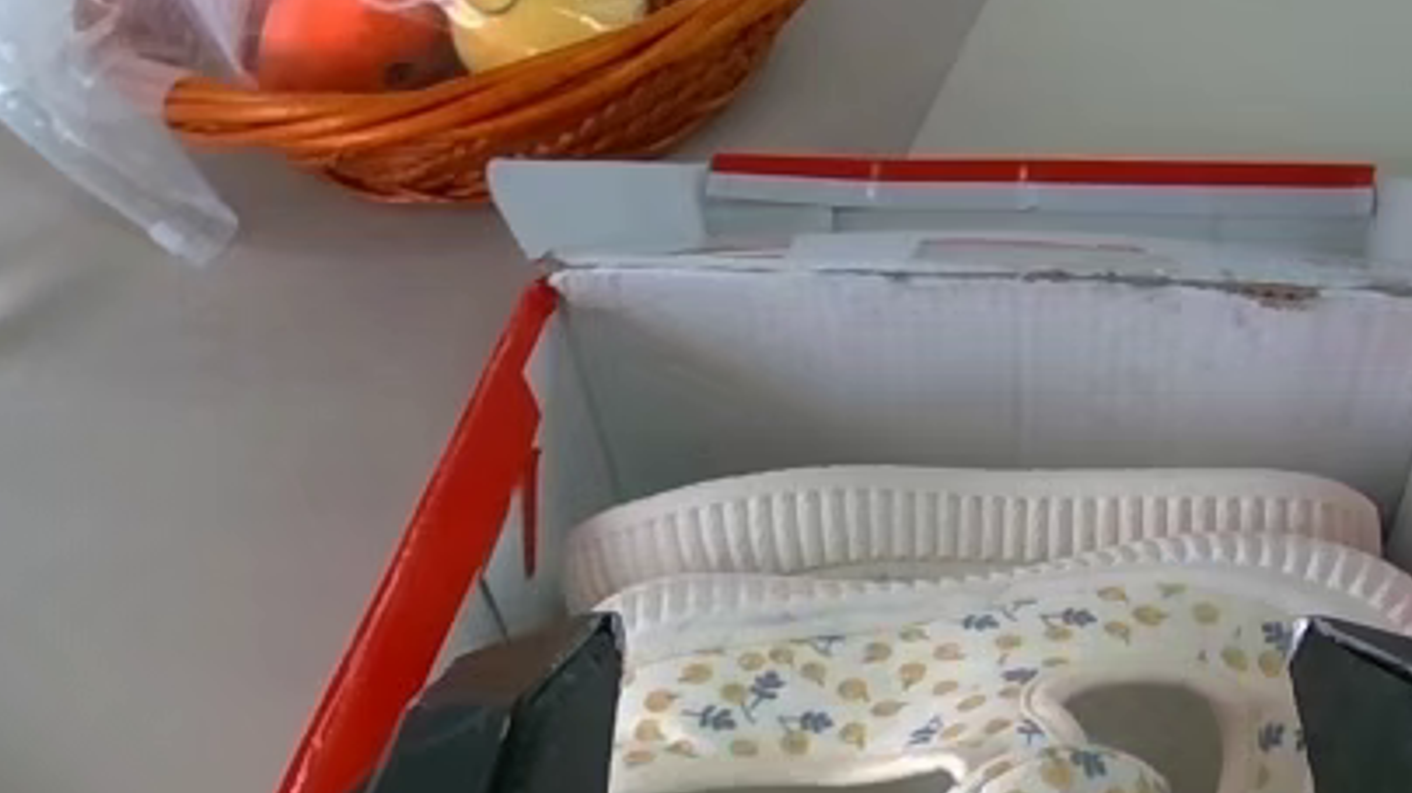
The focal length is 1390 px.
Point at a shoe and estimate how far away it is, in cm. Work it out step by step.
Position in the image: (851, 522)
Opposite edges: (565, 549), (1352, 490)
Span in the image = sqrt((1352 - 565)^2 + (549 - 490)^2) = 789 px
Real span ≈ 15.7 cm
Distance = focal length * real span / span in the image = 1390 * 15.7 / 789 = 27.7 cm
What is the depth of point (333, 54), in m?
0.41
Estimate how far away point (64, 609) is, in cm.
36.3
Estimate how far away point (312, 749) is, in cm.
23.5
